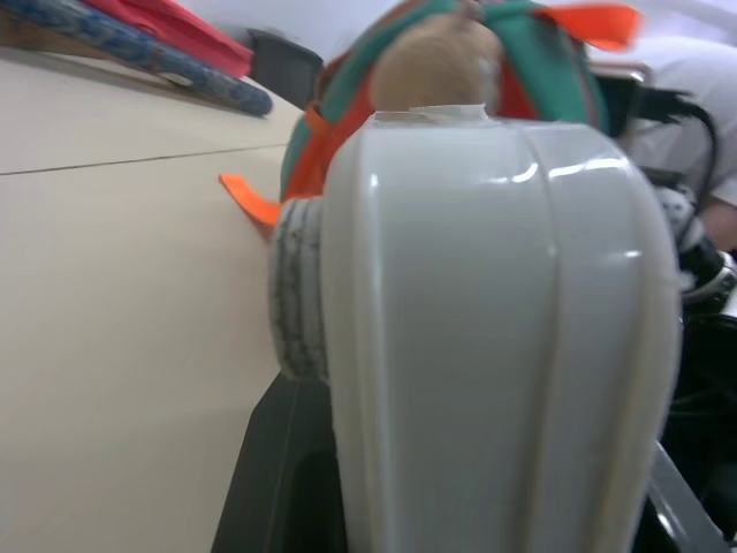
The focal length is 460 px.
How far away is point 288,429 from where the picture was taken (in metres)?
0.06

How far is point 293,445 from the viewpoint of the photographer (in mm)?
60

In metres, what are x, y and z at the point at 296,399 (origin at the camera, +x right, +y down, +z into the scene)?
(-0.011, 0.018, 0.067)

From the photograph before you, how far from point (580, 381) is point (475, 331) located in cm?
1.4

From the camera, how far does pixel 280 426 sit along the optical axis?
0.208ft

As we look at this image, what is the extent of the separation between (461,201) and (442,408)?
0.97 inches

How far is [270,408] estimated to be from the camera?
6.8cm

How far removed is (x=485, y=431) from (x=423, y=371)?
0.036ft

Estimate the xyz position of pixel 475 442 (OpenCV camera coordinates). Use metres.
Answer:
(0.013, 0.020, 0.055)

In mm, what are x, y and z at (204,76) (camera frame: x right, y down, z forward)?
(-191, -236, 526)

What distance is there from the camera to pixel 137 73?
0.51 m

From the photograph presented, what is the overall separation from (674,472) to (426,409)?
0.04 m

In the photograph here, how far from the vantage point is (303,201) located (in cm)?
6.4

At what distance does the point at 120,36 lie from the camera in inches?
18.00

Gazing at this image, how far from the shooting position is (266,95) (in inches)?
23.49

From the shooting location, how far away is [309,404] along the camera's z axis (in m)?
0.07
